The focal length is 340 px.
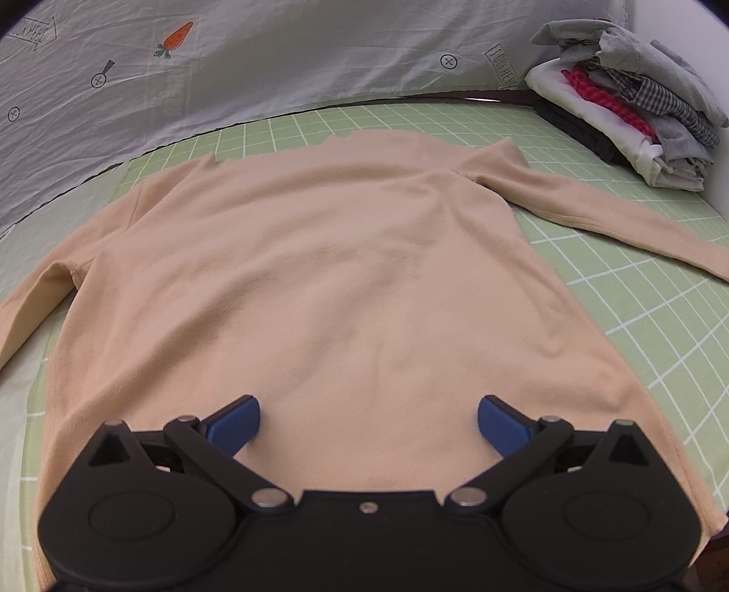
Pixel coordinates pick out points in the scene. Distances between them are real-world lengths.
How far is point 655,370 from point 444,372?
151 mm

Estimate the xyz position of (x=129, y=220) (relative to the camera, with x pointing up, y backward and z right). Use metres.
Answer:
(0.090, -0.251, -0.230)

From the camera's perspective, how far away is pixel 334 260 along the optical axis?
0.21 metres

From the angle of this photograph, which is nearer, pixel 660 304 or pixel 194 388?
pixel 194 388

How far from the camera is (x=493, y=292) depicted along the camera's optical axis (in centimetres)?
20.6

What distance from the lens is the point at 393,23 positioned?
1.295ft

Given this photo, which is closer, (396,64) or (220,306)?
(220,306)

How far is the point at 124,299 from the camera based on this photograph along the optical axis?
194 mm

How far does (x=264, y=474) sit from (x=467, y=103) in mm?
649

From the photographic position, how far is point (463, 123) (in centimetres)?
43.2

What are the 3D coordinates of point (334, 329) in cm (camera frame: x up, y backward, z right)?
(-0.7, -18.3, -2.1)

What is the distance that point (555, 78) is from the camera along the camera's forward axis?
0.42 meters

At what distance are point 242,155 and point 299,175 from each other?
138 mm

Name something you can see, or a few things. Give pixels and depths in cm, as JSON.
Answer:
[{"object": "peach shirt", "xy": [346, 283], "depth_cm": 20.2}]

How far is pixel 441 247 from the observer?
0.23m

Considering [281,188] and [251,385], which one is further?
[281,188]

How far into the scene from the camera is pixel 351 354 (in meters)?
0.17

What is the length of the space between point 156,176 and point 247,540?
0.36 meters
